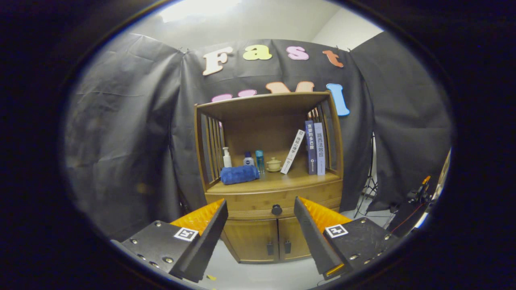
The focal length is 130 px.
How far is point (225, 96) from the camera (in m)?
0.792
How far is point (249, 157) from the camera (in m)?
0.748
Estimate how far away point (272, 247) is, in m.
0.454
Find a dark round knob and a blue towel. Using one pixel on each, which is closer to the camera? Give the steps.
Dark round knob: at (276, 210), depth ~ 43.2 cm
Blue towel: at (244, 173), depth ~ 57.2 cm
Comparison: 43.2 < 57.2
Answer: dark round knob
